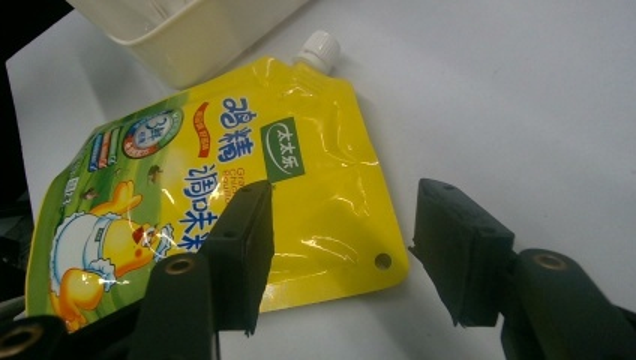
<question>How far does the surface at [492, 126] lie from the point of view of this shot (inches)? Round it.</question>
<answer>6 inches</answer>
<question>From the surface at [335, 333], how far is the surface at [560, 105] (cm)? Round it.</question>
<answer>14 centimetres</answer>
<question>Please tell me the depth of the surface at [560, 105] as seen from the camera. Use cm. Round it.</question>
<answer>15 centimetres</answer>
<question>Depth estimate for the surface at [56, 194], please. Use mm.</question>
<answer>194 millimetres</answer>
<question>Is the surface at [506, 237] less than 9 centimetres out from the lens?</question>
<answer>Yes</answer>
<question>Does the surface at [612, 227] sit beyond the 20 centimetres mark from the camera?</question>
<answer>No</answer>
